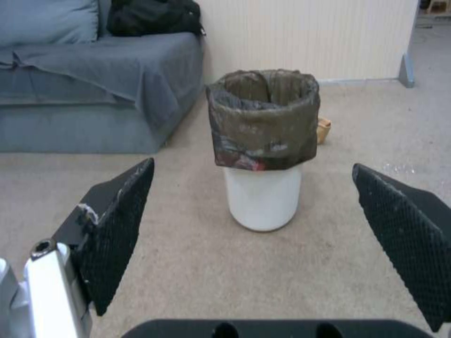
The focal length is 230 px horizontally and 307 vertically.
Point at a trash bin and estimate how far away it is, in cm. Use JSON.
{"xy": [262, 111], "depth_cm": 44.4}
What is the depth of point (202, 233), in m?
0.60
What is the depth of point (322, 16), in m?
1.32
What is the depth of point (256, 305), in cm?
44.3
